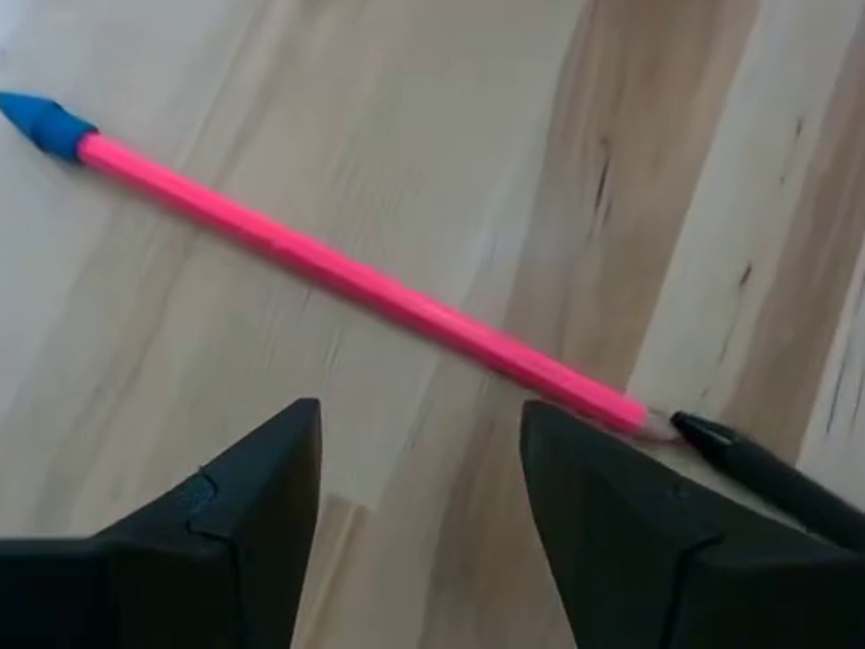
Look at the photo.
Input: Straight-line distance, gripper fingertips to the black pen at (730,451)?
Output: Approximately 0.08 m.
